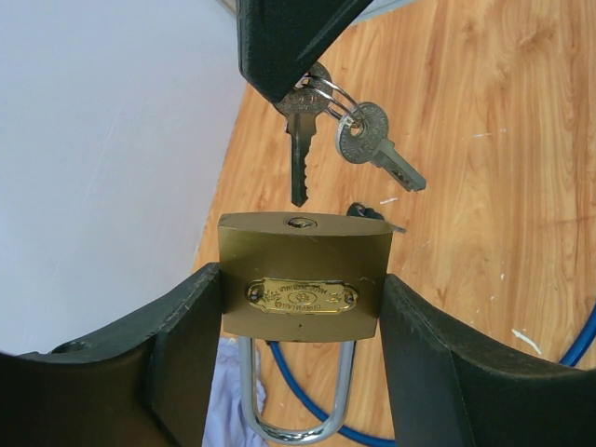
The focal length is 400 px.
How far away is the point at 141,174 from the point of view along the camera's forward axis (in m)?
0.725

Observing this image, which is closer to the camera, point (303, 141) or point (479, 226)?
point (303, 141)

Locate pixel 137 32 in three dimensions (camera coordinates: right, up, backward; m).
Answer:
(-0.289, 0.345, -0.728)

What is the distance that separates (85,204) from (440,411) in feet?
2.253

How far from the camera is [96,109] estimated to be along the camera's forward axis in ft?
2.196

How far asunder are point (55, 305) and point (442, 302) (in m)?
0.560

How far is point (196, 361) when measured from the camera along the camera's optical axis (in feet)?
0.342

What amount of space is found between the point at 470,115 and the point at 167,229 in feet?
1.811

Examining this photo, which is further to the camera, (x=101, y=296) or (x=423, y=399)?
(x=101, y=296)

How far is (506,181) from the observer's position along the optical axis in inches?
18.75

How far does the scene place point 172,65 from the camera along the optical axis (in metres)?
0.782

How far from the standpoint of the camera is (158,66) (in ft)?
2.488

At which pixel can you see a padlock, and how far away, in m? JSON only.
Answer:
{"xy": [304, 256], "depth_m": 0.127}

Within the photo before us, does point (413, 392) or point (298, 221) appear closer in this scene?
point (413, 392)

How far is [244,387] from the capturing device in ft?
0.538

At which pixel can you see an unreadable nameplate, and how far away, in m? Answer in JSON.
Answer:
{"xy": [302, 296], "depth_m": 0.131}

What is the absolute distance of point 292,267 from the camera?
128 mm

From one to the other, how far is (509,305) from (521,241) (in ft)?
0.241

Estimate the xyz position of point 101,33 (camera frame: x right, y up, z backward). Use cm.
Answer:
(-33.0, 31.8, -67.7)
